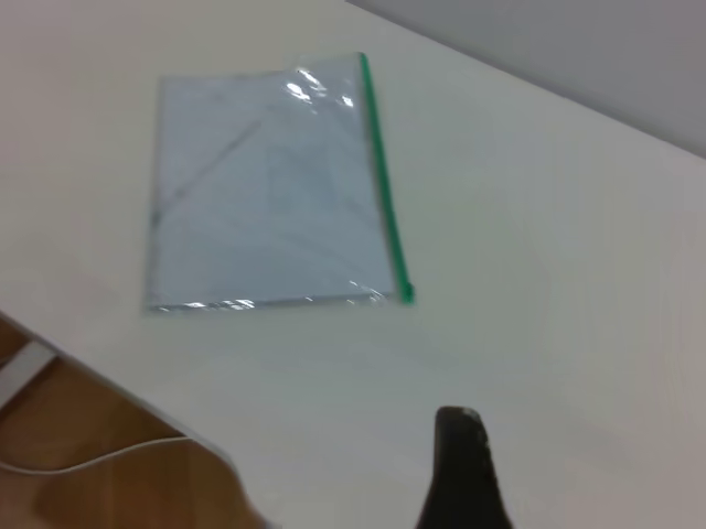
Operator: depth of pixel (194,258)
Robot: Looks like 24.1 inches.
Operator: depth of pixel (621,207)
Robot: Looks like 27.8 inches.
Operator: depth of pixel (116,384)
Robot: Looks like 21.0 inches.
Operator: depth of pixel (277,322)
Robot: Looks like 22.9 inches.
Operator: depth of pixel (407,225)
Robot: Looks like 26.1 inches.
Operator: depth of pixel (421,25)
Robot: Looks like 33.7 inches.
